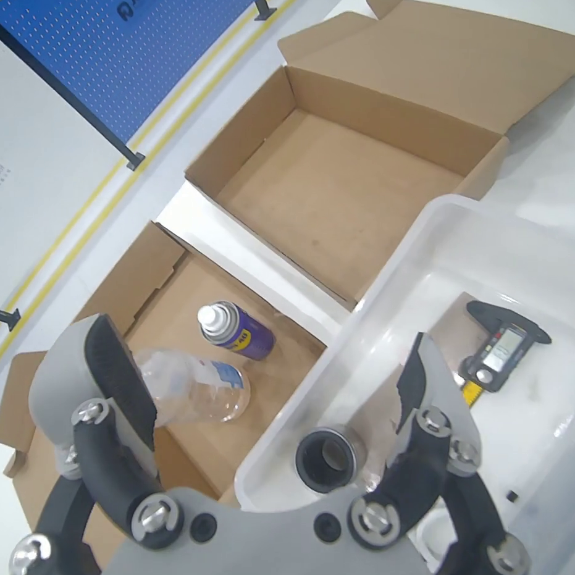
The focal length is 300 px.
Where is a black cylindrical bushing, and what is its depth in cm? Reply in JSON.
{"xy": [328, 459], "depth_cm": 28.2}
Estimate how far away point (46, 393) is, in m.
0.09
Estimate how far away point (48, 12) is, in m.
1.40
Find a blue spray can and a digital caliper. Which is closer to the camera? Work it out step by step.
Blue spray can: at (236, 332), depth ≈ 27.8 cm
Digital caliper: at (500, 353), depth ≈ 25.3 cm
Depths: 25.3 < 27.8
Closer to the camera: digital caliper
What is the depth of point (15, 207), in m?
1.83
